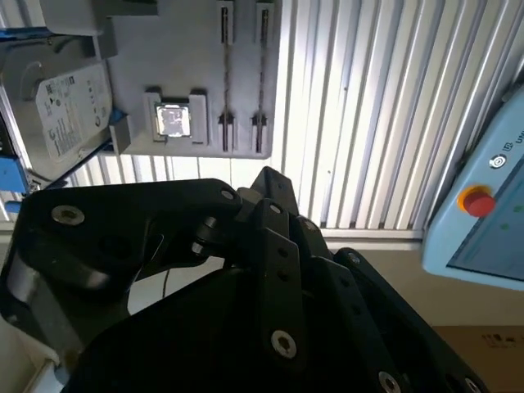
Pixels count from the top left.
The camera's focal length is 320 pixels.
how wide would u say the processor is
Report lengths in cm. Approx. 3.5 cm.
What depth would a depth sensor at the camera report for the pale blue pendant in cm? Approx. 40.7 cm.
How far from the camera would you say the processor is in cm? Approx. 34.1 cm.
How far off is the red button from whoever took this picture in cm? Approx. 35.7 cm.
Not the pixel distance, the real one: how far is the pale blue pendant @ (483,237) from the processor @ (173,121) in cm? Approx. 40.3 cm.
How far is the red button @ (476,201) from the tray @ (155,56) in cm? Approx. 37.5 cm.
